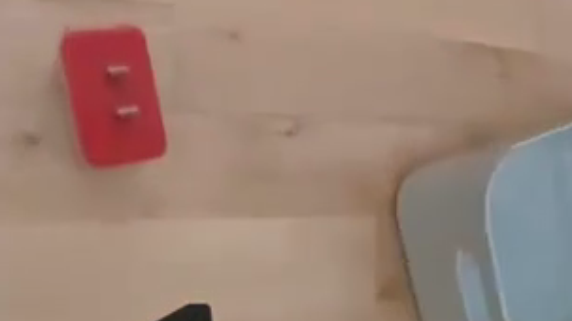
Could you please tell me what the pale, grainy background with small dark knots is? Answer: A wooden surface
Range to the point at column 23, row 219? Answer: 0.252 m
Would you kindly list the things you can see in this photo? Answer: A red block-shaped object with two metal prongs, a grey-blue container and a black gripper tip are on or above a wooden surface.
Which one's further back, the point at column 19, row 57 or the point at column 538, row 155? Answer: the point at column 538, row 155
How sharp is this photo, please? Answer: Slightly blurry
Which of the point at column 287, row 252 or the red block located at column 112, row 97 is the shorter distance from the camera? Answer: the red block located at column 112, row 97
